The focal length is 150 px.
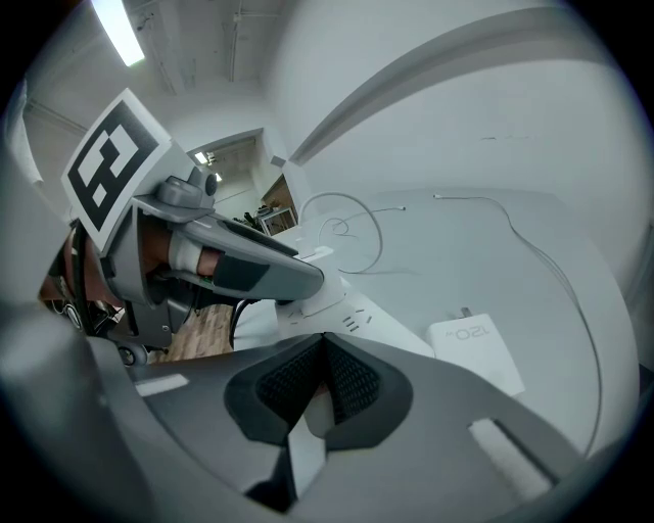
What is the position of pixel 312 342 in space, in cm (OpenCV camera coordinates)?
(-1.0, 5.5, 9.4)

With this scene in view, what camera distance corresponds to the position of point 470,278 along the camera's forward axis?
5.90 inches

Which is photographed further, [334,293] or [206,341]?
[206,341]

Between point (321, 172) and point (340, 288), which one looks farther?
point (321, 172)

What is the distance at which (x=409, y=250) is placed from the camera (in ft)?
0.826

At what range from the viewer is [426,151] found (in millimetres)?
722

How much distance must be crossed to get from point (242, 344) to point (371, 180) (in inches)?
56.09

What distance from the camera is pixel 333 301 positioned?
0.147 meters

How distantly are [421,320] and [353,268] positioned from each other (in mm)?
143

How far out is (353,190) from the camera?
1.528m

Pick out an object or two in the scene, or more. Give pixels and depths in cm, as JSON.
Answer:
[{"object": "power strip", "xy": [352, 315], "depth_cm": 13.2}]

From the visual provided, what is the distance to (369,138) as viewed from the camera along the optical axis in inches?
40.53

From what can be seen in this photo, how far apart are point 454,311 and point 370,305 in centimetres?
9.0

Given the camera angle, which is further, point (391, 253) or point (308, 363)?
point (391, 253)

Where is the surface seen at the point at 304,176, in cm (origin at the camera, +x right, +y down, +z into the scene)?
(-40.8, -145.8, 249.9)

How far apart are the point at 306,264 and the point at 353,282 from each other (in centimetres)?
12.1

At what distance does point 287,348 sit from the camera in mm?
84

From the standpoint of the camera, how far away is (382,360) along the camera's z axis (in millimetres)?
69
